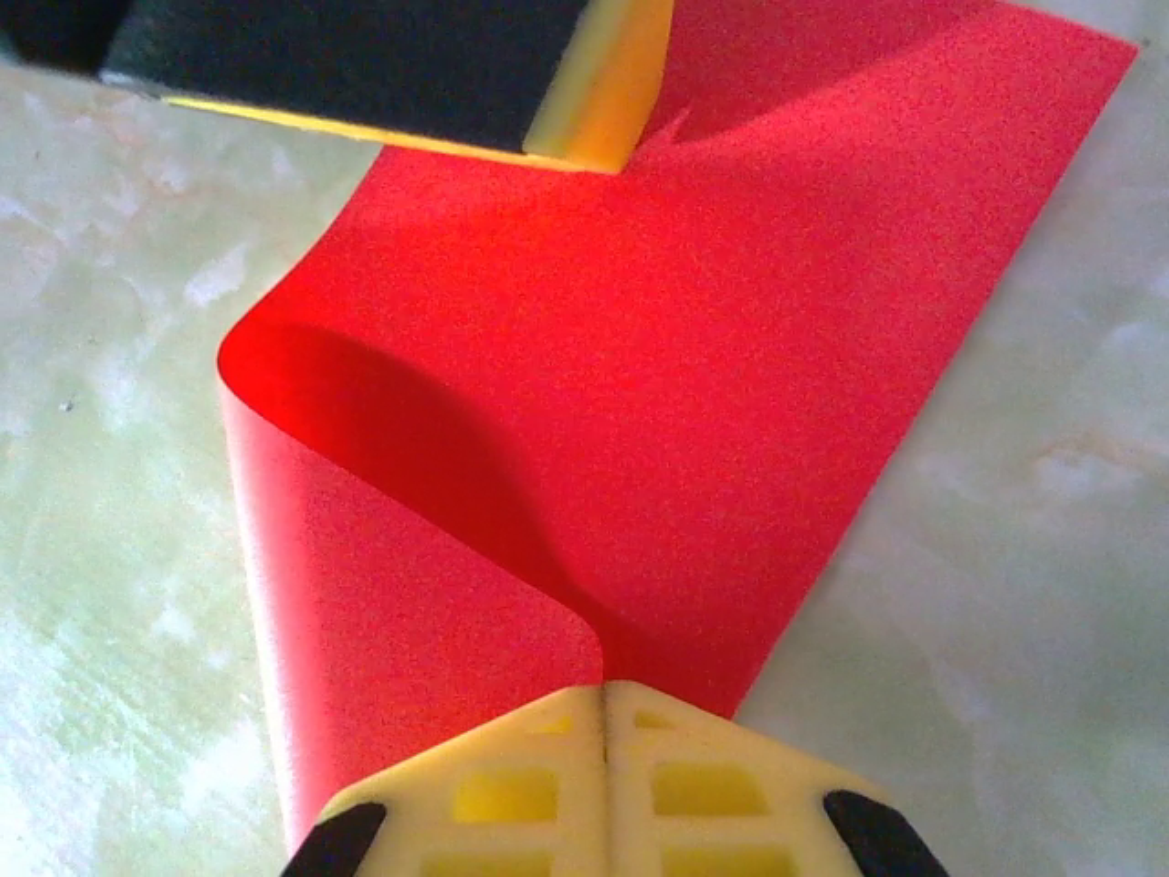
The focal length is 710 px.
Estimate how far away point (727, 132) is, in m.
0.110
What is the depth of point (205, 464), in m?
0.126
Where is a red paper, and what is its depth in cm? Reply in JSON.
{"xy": [567, 424], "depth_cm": 10.9}
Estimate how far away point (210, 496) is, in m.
0.125
